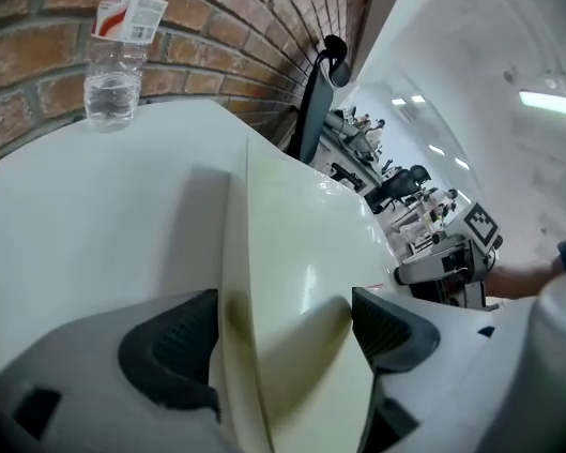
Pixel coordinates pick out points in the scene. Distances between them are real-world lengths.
est. distance the spot at pixel (255, 217) to the spot at pixel (184, 138): 188 mm
the sheet @ (289, 259) z-depth: 101 mm
depth of the spot at pixel (341, 352): 85 mm
the sheet @ (289, 259) → the spot at pixel (395, 140) length: 6016 mm
